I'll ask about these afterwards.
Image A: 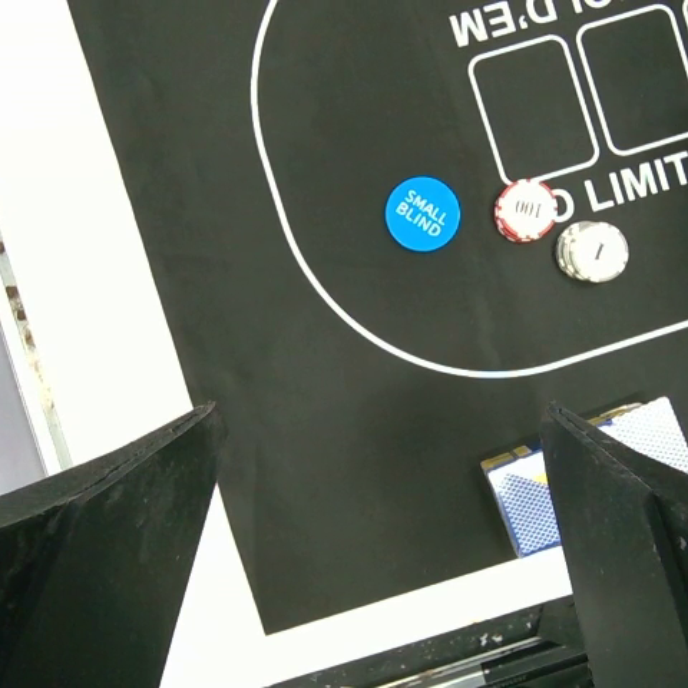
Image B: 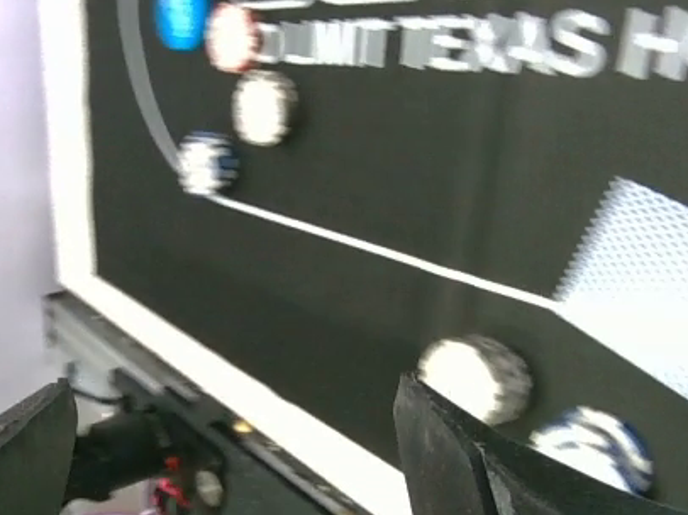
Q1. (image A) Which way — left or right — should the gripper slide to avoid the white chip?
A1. Left

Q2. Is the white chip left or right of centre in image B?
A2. Left

